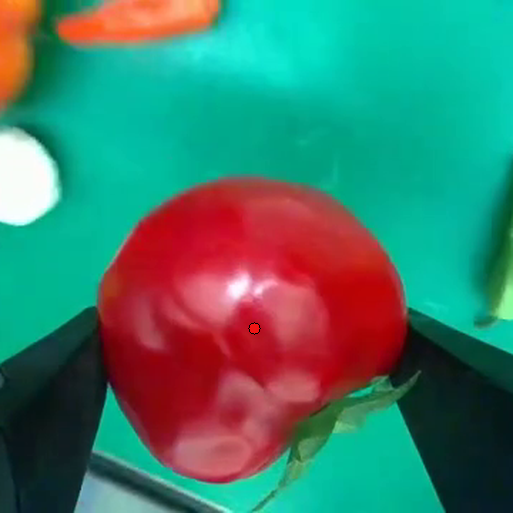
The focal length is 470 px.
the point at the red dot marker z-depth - 7.9 centimeters
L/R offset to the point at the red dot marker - 0.4 centimeters left
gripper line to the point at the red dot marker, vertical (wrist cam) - 1.6 centimeters up
